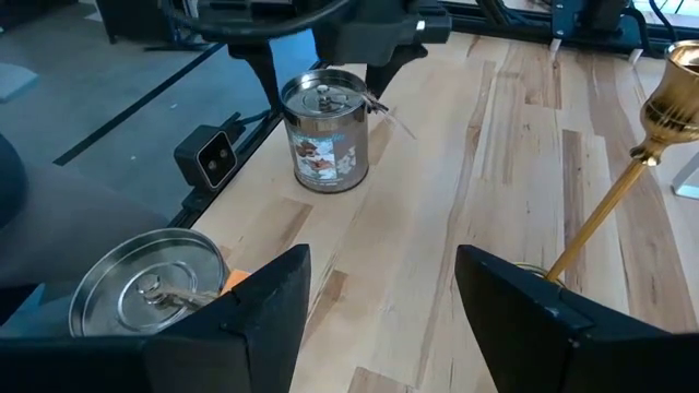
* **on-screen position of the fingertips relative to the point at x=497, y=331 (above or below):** Above.
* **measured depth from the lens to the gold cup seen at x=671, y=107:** 0.131 meters.
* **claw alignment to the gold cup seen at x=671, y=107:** Right: 0.107 meters, up: 0.041 meters.
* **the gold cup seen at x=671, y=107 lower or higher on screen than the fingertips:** Higher.
